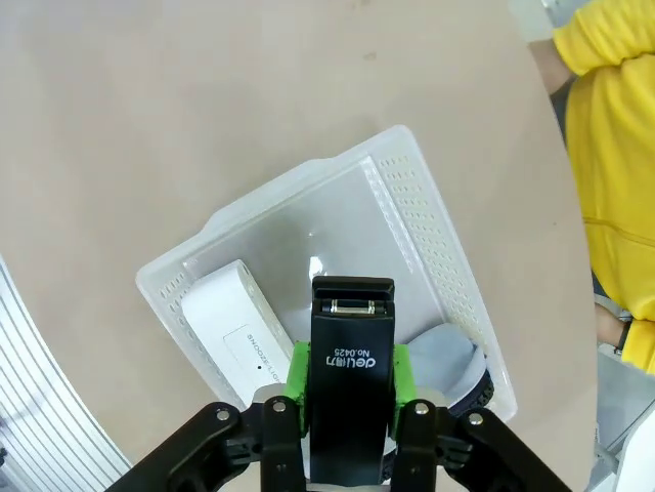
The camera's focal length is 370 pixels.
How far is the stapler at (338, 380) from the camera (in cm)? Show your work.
True size ≈ 2.8 cm
Edge pixels: (307, 380), (394, 382)
Size in the image = √((394 − 307)² + (382 − 380)²) = 87 px
Depth = focal length × true size ÷ size in the image = 370 × 2.8 ÷ 87 = 11.9 cm
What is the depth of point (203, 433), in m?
0.088
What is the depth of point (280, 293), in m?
0.322
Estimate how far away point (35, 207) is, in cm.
27.0
